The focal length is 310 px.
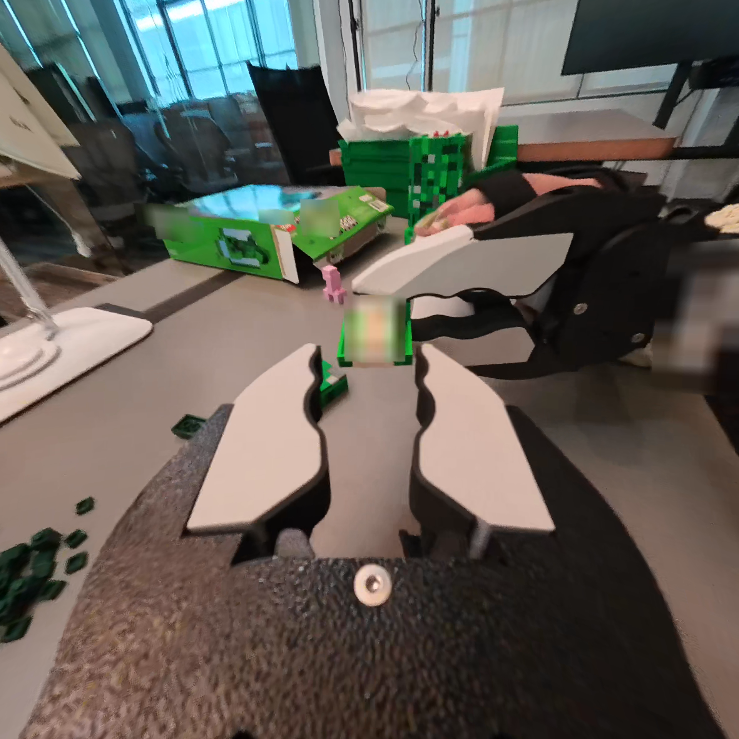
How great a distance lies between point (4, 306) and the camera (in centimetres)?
211.4

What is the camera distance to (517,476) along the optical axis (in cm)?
7.2

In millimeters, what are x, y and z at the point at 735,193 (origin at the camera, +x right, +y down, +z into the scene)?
(2649, -1276, 2243)

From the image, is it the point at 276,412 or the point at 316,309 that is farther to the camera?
the point at 316,309

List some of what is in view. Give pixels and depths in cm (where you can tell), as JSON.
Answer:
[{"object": "grey desk", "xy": [120, 432], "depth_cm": 23.7}, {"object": "opened green box", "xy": [276, 236]}, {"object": "tall green pixel-patterned model", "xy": [433, 176], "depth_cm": 36.6}]

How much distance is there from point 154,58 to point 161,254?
3.780m

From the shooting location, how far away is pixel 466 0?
2.874 meters

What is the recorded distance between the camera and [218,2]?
3604 millimetres

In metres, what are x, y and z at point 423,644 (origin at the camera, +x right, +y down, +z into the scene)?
(0.008, 0.039, 0.043)

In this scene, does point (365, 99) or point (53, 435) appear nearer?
point (53, 435)

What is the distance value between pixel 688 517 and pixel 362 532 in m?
0.169

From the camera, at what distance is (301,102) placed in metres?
1.250

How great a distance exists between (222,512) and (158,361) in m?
0.302

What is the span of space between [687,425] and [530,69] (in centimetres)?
419.3

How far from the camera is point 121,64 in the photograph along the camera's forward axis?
414.4 centimetres

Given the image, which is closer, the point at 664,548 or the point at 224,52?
the point at 664,548

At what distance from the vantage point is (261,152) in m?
3.251

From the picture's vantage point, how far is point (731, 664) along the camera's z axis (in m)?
0.119
